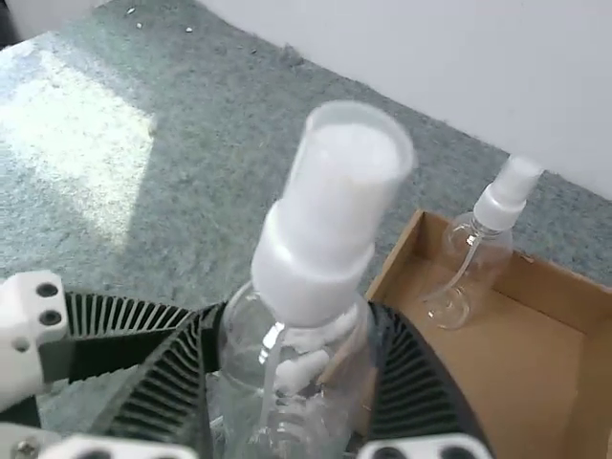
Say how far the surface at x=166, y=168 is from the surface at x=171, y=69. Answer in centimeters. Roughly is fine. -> 16cm.
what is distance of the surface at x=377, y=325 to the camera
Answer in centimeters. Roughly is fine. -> 12cm.
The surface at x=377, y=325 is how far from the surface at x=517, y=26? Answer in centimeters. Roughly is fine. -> 35cm.
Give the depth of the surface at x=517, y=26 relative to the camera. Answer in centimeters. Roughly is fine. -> 36cm.
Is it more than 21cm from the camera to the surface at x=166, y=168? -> Yes.
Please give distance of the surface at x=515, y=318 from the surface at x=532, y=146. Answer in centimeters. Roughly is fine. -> 19cm.
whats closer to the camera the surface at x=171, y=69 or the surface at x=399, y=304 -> The surface at x=399, y=304.
